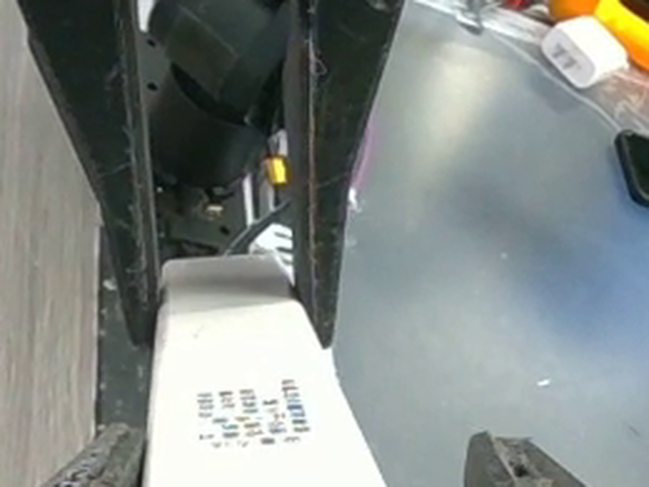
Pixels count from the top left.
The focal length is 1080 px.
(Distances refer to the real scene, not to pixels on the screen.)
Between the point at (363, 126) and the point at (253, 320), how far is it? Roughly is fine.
About 0.04 m
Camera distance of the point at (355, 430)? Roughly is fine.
About 0.14 m
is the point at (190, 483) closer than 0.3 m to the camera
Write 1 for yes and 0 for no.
1
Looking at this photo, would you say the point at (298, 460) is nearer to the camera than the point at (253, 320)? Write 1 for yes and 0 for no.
1
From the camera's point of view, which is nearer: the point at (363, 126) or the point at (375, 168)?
The point at (363, 126)
